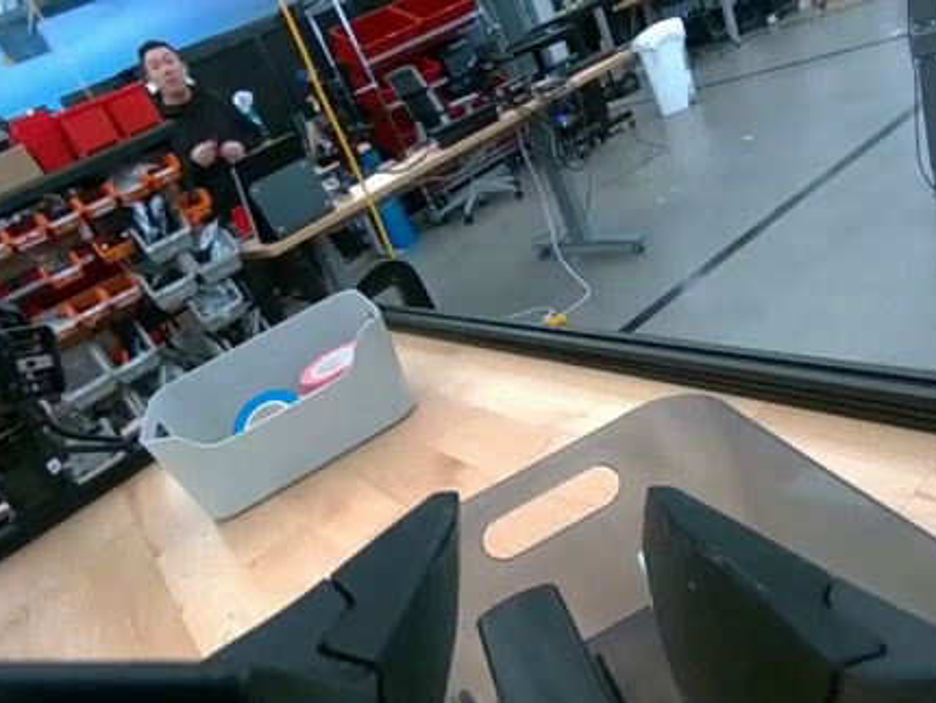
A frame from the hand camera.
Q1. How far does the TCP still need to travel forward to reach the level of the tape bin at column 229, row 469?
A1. 0.356m

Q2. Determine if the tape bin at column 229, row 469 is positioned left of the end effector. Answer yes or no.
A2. Yes

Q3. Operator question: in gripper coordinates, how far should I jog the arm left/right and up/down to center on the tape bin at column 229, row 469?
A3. 0.191m left and 0.168m down

